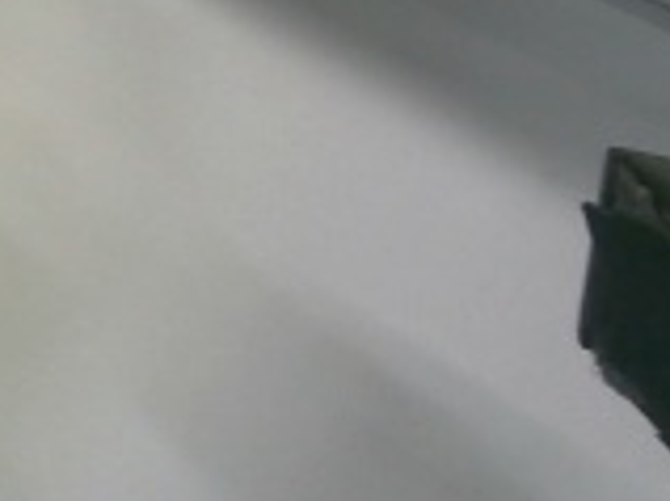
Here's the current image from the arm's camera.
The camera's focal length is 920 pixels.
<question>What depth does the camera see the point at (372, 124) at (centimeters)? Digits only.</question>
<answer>15.9</answer>
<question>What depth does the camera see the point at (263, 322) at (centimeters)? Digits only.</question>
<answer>14.3</answer>
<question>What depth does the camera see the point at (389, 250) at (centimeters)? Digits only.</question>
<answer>14.9</answer>
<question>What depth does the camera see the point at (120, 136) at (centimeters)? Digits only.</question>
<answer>15.4</answer>
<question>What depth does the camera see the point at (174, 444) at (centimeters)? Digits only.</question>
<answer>13.4</answer>
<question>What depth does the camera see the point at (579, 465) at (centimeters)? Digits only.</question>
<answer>13.8</answer>
